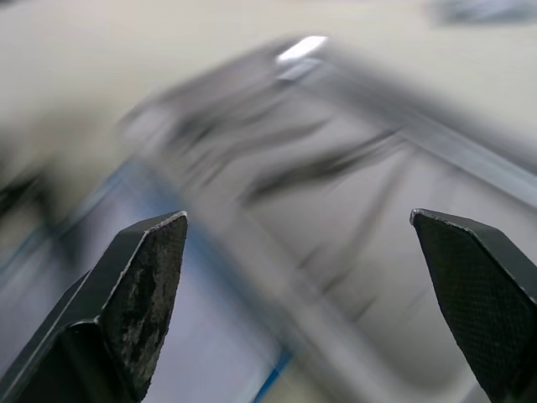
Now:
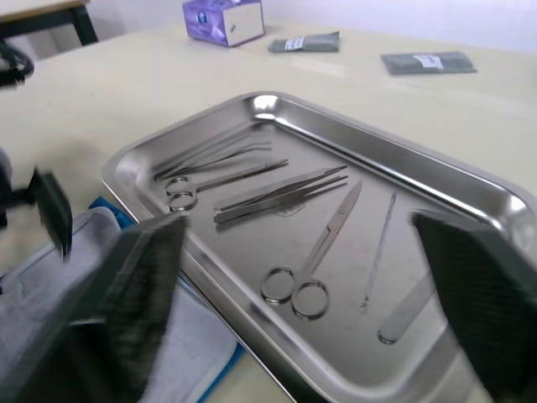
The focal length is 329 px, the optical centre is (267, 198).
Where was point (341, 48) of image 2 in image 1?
out of view
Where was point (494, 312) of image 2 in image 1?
on the gripper
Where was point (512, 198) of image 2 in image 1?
out of view
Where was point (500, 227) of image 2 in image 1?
out of view
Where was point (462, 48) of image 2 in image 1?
out of view
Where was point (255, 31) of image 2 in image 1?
out of view
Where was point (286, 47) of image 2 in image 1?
out of view
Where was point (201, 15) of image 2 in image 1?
out of view
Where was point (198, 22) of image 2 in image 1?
out of view
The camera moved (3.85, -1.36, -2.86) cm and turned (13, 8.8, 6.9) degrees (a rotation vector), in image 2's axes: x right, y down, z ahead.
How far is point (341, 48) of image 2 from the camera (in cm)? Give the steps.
In image 1: out of view, so can't triangulate
Estimated depth ≈ 55.2 cm
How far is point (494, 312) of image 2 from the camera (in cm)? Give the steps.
In image 1: it moves with the camera, so can't triangulate
Estimated depth ≈ 6.6 cm
